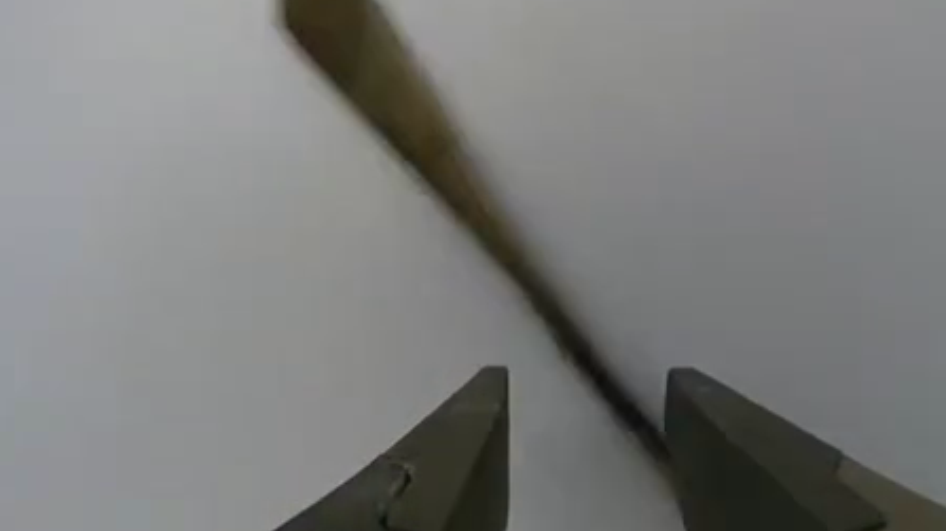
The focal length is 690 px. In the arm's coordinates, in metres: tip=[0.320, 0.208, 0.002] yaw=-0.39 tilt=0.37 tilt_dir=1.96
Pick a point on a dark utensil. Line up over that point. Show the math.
Dark utensil: at (449, 176)
Going straight down, the gripper lands at: (603, 381)
Offset right in the image ≈ -0.029 m
Offset up in the image ≈ 0.036 m
Image right, in the arm's axes = (cos(yaw), sin(yaw)) = (cos(-0.39), sin(-0.39)) = (0.925, -0.380)
Image up, in the arm's axes = (-sin(yaw), cos(yaw)) = (0.380, 0.925)
Move = offset right × image right + offset up × image up = -0.029 × (0.925, -0.380) + 0.036 × (0.380, 0.925) = (-0.013, 0.044) m
Target = tip + move = (0.320, 0.208) + (-0.013, 0.044) = (0.307, 0.252) m
Length of the move = √((-0.013)² + 0.044²) = 0.046 m
Lined up before the move (within 0.02 m)? 0.046 ≥ 0.02, so no
